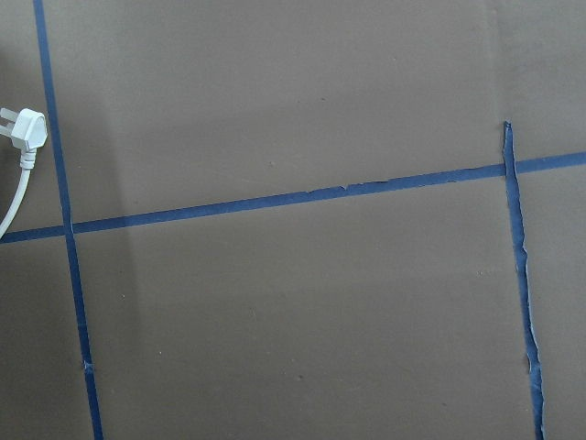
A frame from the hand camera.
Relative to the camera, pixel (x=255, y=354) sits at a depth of 38.6 cm.
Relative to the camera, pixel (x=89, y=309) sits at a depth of 41.1 cm.
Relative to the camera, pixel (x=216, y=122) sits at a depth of 38.5 cm.
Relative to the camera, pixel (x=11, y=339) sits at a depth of 42.6 cm.
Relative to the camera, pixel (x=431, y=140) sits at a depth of 35.5 cm.
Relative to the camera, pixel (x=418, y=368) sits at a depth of 36.3 cm.
